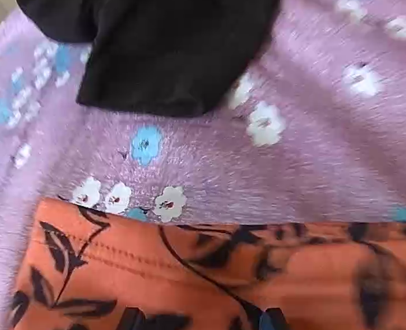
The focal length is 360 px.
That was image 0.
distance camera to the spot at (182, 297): 117 mm
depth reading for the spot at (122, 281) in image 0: 126 mm
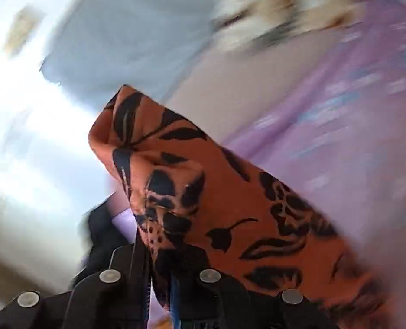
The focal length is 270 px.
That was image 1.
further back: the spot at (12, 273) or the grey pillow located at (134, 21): the spot at (12, 273)
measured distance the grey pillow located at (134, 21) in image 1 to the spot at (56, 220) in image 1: 906 mm
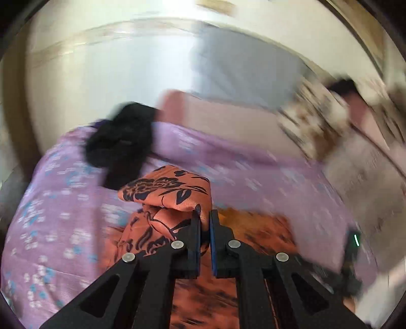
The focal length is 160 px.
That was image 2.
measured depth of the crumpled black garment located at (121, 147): 427 mm
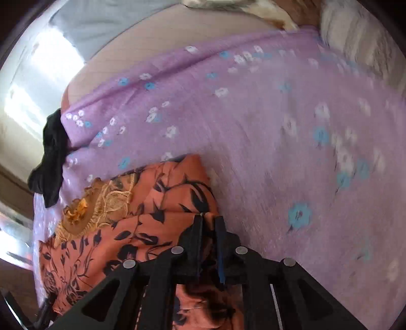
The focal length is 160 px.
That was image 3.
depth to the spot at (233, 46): 261 mm
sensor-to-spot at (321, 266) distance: 83 mm
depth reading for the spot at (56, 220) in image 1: 1040 mm
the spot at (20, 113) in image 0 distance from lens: 315 mm
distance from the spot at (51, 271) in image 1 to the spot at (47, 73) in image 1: 1101 mm
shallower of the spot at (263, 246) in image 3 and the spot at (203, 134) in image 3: the spot at (263, 246) in image 3
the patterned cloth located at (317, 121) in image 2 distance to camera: 596 mm
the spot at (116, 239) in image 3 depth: 125 mm
